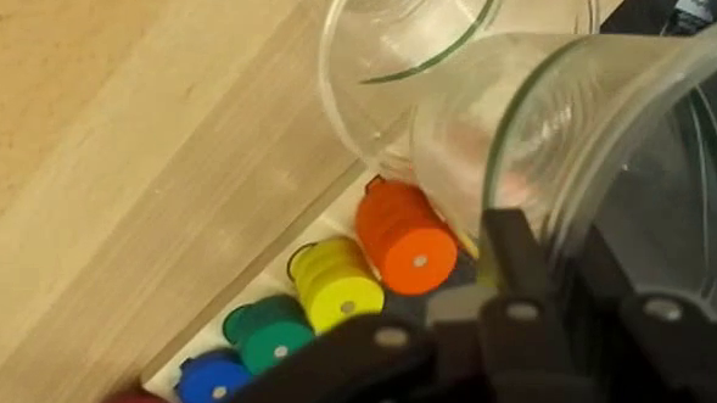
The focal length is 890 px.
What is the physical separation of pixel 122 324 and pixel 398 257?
138mm

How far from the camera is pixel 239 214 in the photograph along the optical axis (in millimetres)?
414

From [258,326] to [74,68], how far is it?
0.460 feet

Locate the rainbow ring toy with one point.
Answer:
(329, 280)

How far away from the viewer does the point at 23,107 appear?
365 millimetres

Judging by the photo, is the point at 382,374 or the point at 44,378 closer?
the point at 382,374

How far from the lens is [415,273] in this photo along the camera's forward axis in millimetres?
394

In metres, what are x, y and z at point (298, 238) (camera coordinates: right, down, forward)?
(-0.028, 0.018, 0.423)

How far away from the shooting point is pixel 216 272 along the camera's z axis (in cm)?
42.5

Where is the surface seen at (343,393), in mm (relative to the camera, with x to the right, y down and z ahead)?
(-2, 23, 107)

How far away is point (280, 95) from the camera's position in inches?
15.42

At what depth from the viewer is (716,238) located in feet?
0.691

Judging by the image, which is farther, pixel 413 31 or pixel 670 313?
pixel 413 31

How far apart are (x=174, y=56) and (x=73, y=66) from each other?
3.9 centimetres

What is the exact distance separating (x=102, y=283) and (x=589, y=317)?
12.12 inches

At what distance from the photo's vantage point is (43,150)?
375 mm

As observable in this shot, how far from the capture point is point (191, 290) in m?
0.427

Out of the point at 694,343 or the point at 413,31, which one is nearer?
the point at 694,343
